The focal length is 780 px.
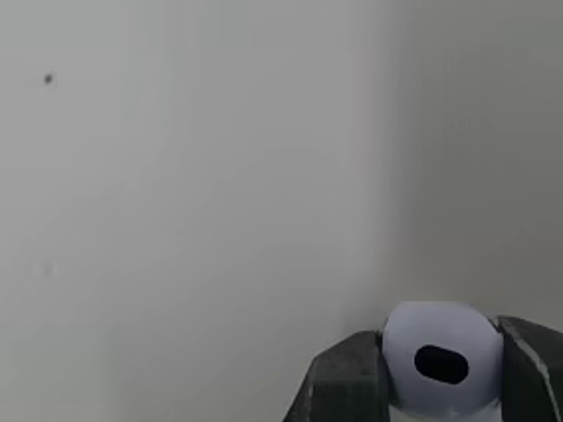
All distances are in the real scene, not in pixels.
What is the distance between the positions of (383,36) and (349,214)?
0.02 m

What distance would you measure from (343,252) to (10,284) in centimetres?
4.6

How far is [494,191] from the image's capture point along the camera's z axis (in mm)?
100

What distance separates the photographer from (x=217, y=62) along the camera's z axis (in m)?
0.10

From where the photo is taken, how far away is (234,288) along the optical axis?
107 millimetres

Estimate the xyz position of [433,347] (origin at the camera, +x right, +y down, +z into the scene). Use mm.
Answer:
(18, 16, 90)

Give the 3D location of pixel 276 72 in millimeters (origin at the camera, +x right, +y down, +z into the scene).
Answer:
(0, -17, 99)

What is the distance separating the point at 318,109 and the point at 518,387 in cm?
4.2

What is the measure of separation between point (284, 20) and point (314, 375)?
0.04 metres

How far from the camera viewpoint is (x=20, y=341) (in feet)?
0.37

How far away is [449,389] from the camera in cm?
8.9

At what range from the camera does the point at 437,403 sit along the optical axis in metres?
0.09

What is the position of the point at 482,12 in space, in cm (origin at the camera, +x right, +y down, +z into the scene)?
(2.5, -2.4, 9.5)

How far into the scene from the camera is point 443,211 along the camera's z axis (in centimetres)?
10.1

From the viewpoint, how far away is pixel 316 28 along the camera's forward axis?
0.319ft

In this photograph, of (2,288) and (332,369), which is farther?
(2,288)

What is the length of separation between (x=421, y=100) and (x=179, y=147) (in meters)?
0.03

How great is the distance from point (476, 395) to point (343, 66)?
0.04m

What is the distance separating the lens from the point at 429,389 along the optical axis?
0.293ft
